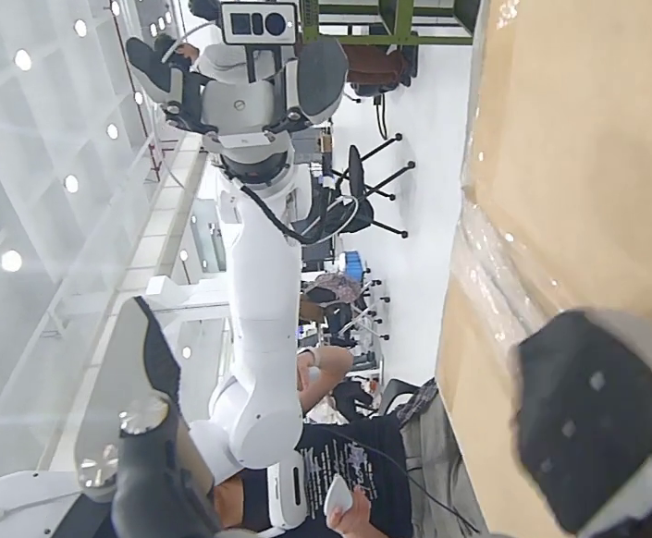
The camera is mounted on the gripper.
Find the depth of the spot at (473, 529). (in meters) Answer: 0.806 m.
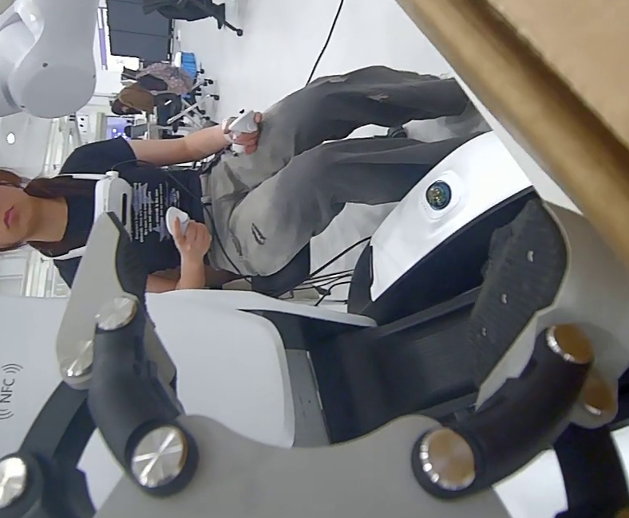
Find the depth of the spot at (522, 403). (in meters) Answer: 0.068 m.
